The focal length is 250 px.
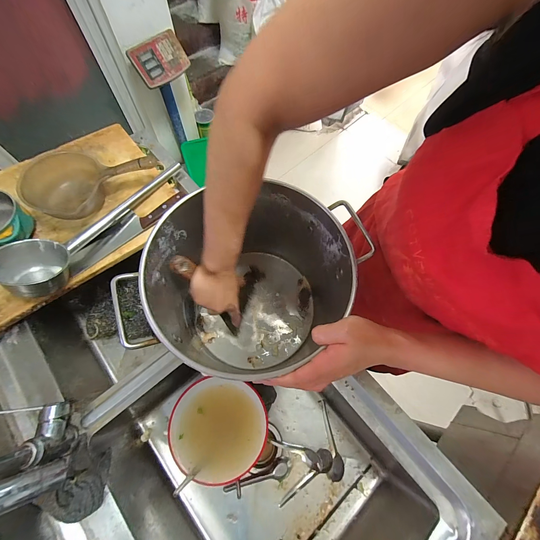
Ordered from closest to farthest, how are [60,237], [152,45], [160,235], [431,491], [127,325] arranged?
[160,235] → [431,491] → [60,237] → [127,325] → [152,45]

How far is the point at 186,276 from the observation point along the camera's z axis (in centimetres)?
38.6

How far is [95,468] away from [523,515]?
71.8 centimetres

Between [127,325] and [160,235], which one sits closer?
[160,235]

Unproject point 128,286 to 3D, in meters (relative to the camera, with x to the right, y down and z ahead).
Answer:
(-0.398, 0.046, 0.698)

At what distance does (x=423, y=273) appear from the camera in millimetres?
264

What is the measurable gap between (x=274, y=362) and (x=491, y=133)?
458mm

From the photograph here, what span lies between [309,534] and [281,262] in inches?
24.20

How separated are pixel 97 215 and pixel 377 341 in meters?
0.647

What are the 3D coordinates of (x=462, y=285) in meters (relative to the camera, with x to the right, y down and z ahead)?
(0.169, 0.014, 0.218)

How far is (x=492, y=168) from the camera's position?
170 millimetres

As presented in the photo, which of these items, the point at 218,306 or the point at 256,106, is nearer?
the point at 256,106

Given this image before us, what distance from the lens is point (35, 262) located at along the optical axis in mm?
503

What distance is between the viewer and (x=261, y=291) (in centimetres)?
55.6

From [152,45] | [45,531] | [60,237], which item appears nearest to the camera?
[45,531]

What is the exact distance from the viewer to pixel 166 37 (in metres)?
1.049

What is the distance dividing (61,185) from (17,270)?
0.744 feet

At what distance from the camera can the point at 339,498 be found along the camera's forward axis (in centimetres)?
58.3

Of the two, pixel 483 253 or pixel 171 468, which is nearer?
pixel 483 253

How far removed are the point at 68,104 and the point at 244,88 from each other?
1355mm

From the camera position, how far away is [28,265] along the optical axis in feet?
1.629

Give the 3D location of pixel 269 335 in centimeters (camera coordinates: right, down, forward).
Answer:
(-0.1, 13.8, 52.5)

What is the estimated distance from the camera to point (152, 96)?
4.025ft
